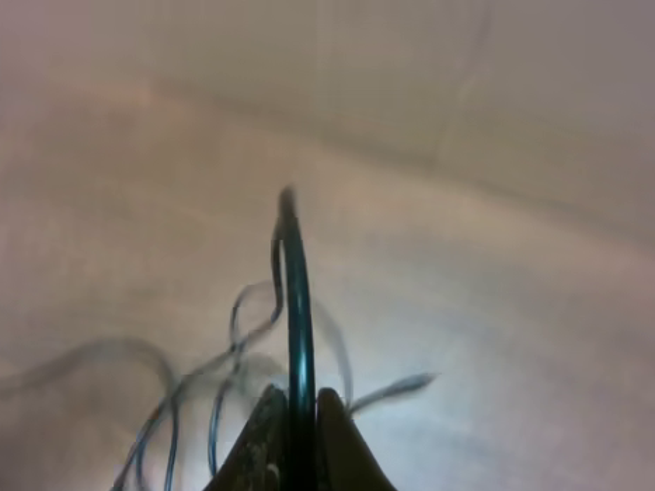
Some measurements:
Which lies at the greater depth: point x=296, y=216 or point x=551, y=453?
point x=296, y=216
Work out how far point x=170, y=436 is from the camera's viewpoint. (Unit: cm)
roughly 38.8 cm
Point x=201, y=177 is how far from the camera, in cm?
roughly 50.8 cm
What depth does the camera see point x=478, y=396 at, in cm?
roughly 40.3 cm
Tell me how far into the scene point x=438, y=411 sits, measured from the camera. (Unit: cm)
roughly 39.8 cm
